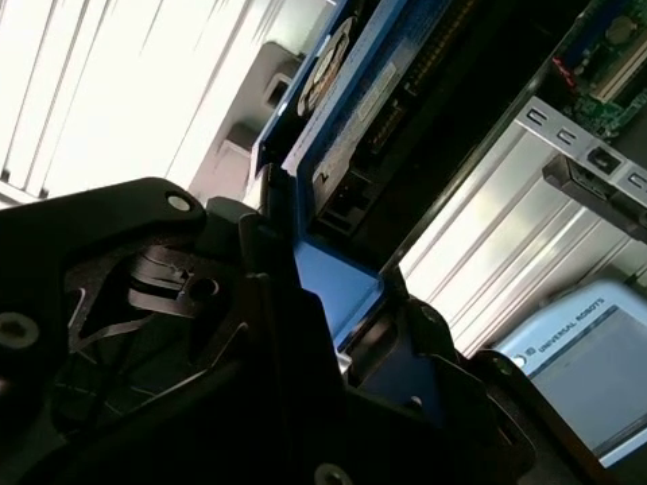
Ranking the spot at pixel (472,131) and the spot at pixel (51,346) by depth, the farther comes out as the spot at pixel (472,131).
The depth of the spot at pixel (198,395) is 3.0in.
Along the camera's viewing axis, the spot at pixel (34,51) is 17.8in out.
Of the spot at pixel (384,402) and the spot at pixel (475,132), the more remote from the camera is the spot at pixel (475,132).
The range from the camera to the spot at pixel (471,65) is 4.8in.
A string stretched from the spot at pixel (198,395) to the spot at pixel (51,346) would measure 0.8in.
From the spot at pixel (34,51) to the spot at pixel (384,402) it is 19.2in.
